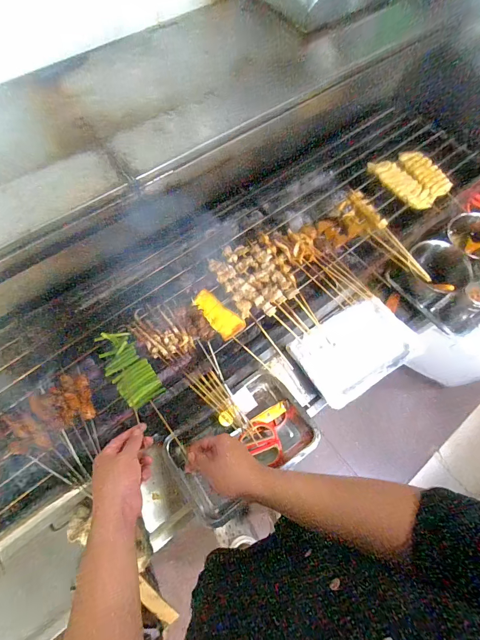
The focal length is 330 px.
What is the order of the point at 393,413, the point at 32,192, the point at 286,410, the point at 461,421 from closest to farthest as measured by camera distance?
1. the point at 32,192
2. the point at 286,410
3. the point at 461,421
4. the point at 393,413

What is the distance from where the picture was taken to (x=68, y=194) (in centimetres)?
51.6

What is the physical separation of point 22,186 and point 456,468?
195.4 cm

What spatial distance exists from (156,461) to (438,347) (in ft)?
4.324

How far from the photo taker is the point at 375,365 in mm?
840

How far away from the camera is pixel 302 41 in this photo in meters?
0.777

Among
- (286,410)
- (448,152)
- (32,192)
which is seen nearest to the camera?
(32,192)

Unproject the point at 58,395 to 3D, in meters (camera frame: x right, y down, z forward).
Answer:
(-0.319, 0.133, 0.580)

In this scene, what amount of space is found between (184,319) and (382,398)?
60.31 inches

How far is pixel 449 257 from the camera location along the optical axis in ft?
2.918

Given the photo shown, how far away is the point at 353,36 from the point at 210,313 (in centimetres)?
78.1

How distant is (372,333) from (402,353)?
0.292ft

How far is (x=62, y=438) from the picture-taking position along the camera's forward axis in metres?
0.563

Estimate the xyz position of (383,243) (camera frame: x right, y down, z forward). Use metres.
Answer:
(0.327, -0.175, 0.750)

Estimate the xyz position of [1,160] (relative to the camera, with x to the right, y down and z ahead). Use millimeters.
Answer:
(-421, -283, 581)

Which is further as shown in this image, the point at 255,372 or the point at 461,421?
the point at 461,421

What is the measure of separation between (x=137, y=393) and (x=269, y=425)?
12.91 inches

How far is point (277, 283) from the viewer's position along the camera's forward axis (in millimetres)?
695

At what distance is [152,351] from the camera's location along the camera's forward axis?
2.047 ft

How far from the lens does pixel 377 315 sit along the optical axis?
0.890m

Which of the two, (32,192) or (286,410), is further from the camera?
(286,410)

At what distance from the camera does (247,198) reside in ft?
2.774
